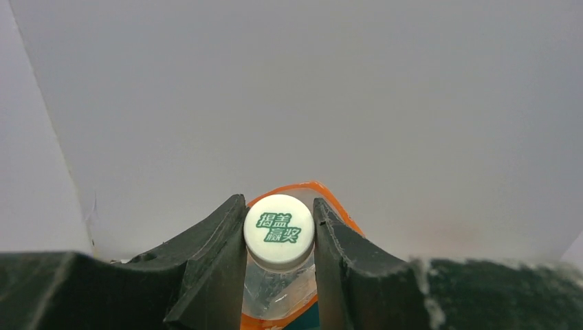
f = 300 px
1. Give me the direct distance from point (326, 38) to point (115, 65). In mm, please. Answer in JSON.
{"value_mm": 332}
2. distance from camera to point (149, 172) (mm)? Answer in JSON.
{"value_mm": 566}
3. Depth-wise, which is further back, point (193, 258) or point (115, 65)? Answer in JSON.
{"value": "point (115, 65)"}
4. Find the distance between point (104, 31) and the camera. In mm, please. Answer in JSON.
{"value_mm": 433}
